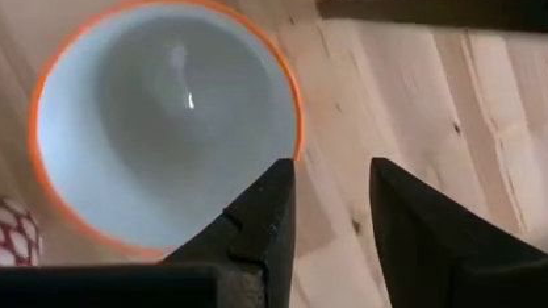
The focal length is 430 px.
Does the white mug at pixel (164, 116) lie on the left-hand or right-hand side of the gripper?
[A] right
[B] left

[B] left

How much does the wrist need to advance for the fingertips to be even with the white mug at pixel (164, 116)?
[A] 2 inches
[B] 5 inches
[C] 3 inches

[B] 5 inches

